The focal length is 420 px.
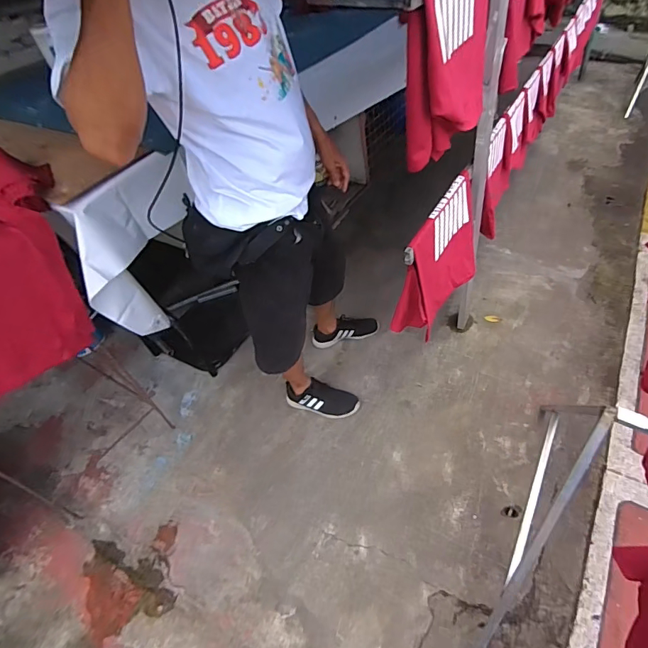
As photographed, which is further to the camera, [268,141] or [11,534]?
[11,534]

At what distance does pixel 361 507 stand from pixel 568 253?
147.8cm

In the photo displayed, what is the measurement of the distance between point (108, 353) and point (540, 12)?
2.026 m

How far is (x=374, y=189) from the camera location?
2318 millimetres

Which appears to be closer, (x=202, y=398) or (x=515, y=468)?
(x=515, y=468)

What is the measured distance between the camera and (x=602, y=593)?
1.045m

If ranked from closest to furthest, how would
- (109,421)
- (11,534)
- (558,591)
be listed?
1. (558,591)
2. (11,534)
3. (109,421)

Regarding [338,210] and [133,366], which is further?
[338,210]

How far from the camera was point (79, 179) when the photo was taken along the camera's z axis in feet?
3.704

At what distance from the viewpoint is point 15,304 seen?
1058mm

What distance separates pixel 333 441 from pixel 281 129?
3.301 ft

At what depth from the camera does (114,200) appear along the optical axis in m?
1.159

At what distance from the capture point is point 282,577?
1.233 metres

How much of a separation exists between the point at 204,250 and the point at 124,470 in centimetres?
94.4

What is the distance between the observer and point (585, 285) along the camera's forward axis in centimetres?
168.4

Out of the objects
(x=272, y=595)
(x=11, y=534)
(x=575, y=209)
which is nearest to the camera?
(x=272, y=595)

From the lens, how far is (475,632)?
1.041m

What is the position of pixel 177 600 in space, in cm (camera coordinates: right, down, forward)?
(-38.6, 75.3, 125.9)

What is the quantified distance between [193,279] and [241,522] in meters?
1.115

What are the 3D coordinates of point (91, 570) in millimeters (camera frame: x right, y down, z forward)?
(-650, 706, 1357)

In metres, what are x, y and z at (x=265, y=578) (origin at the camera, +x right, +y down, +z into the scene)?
(-0.151, 0.707, 1.242)

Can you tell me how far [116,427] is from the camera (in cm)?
169.6

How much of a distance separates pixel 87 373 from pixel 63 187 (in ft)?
3.046
